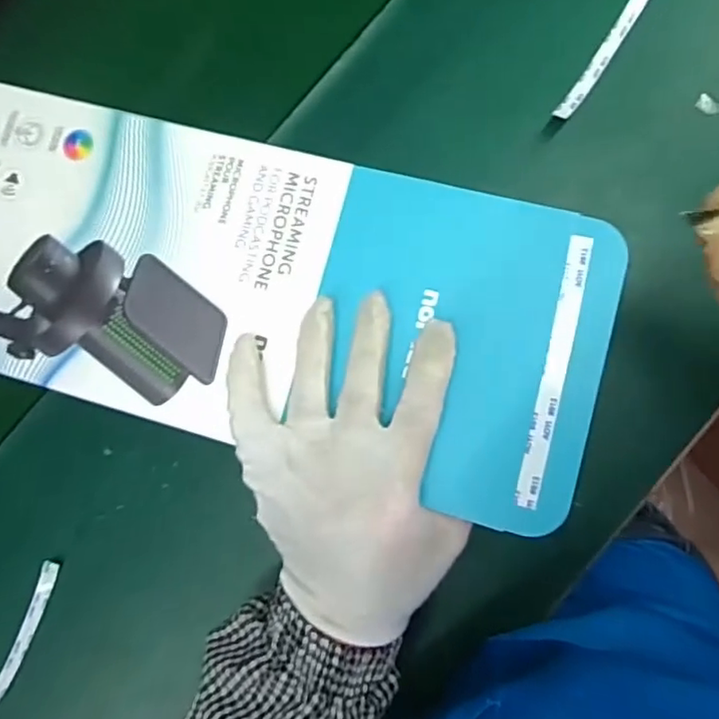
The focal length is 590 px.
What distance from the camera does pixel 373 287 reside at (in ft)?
0.926

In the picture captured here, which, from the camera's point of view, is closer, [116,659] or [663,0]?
[663,0]

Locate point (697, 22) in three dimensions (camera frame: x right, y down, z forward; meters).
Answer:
(0.227, -0.226, 0.360)

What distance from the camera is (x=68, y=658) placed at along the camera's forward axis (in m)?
0.453

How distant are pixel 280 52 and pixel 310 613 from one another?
85.7 centimetres

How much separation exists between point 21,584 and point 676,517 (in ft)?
3.326

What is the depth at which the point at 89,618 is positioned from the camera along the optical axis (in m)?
0.453

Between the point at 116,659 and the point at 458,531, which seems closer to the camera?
the point at 458,531

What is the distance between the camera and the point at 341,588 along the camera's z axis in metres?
0.274

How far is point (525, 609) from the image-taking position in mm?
376

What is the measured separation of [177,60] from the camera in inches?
33.05

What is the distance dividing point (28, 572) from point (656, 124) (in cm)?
52.4

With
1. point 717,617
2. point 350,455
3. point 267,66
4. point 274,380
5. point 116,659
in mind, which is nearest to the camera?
point 350,455

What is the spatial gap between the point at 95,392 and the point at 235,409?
7.9 cm

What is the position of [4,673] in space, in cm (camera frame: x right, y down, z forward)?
(-23.7, 20.7, 44.0)

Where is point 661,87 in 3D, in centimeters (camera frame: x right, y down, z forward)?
(20.3, -18.4, 36.8)

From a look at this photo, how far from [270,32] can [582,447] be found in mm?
848

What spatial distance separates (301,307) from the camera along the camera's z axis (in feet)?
0.951

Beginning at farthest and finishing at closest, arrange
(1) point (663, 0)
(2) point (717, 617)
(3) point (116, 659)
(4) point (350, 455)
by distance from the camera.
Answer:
(3) point (116, 659) → (2) point (717, 617) → (1) point (663, 0) → (4) point (350, 455)

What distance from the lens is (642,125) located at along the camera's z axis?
0.373 m

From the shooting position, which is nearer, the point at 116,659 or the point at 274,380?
the point at 274,380

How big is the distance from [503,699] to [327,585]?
0.292ft

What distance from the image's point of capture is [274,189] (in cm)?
29.3
